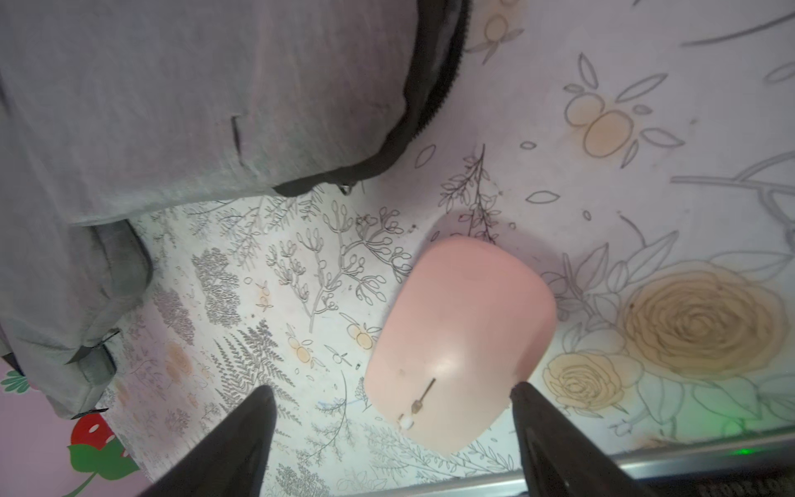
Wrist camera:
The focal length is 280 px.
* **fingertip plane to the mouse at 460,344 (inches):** 0.7
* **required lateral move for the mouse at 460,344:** right
